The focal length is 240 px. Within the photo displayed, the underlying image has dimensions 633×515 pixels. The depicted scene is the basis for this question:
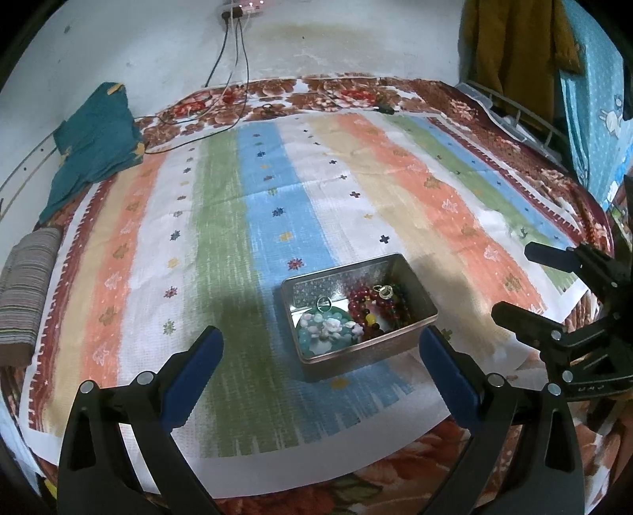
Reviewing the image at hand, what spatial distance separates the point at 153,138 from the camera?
2.101 ft

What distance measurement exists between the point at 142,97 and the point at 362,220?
1.08 meters

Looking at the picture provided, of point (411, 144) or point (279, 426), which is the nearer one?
point (279, 426)

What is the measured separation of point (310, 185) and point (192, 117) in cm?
65.8

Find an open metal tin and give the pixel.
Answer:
(419, 323)

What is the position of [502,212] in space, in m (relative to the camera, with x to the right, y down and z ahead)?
(0.417, -0.112, 0.437)

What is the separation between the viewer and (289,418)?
20.4cm

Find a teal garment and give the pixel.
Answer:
(95, 143)

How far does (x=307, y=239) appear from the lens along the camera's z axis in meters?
0.37

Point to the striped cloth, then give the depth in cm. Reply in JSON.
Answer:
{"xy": [237, 222], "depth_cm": 39.1}

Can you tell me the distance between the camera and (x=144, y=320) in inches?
10.42

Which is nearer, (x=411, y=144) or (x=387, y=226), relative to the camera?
(x=387, y=226)

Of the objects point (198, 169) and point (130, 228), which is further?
point (198, 169)

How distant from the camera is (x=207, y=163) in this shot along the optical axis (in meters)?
0.51

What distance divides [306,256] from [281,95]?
0.79m

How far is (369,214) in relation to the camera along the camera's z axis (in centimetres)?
40.4

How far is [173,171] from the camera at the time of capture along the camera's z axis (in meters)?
0.50

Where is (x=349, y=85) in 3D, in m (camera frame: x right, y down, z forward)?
(0.122, -0.746, 0.835)

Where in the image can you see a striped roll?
(24,285)

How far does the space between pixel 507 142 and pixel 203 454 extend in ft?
4.27

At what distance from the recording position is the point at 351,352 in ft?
0.66
